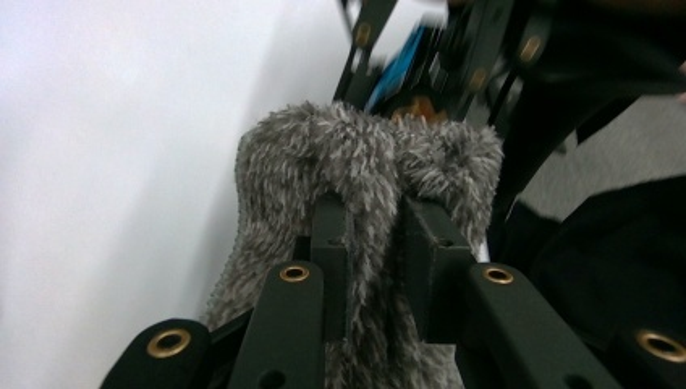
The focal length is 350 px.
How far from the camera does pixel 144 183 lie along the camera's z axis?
21.6 cm

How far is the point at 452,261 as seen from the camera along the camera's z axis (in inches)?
2.96

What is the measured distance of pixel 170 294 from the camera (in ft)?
0.612

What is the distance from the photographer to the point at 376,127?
0.109m

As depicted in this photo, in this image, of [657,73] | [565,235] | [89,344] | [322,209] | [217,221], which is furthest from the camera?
[657,73]

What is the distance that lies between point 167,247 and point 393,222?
0.507 ft

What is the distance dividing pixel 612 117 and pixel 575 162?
0.382 meters

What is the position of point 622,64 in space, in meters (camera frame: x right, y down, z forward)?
(0.287, -0.135, 0.359)

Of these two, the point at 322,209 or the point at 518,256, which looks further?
the point at 518,256

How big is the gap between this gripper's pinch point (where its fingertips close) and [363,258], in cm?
2.3

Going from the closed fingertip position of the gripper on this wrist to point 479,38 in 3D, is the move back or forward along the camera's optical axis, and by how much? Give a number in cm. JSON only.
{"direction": "forward", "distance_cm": 2.4}

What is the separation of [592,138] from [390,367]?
5.367 ft

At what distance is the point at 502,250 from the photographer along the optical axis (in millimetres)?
364

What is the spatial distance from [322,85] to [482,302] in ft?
0.850

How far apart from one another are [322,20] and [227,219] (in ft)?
0.752

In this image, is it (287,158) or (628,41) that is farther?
(628,41)

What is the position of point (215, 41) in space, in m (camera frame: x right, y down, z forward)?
(-0.108, -0.130, 0.296)

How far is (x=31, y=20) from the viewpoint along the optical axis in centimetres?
26.6

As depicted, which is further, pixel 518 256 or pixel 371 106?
pixel 518 256

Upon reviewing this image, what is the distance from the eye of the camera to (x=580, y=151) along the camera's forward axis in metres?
1.325

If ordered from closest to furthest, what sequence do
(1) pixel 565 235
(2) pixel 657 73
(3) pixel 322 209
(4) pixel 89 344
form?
1. (3) pixel 322 209
2. (4) pixel 89 344
3. (1) pixel 565 235
4. (2) pixel 657 73

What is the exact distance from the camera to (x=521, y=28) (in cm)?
13.6

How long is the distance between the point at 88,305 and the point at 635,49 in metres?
0.533

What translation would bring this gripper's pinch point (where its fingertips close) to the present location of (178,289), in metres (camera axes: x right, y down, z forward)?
(-0.098, 0.043, 0.075)

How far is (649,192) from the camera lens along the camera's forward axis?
348mm

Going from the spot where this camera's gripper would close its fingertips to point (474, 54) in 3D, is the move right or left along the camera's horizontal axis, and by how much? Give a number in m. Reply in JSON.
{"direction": "right", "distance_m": 0.043}

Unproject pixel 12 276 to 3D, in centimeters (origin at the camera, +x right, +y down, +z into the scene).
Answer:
(-16.7, 4.1, 17.6)
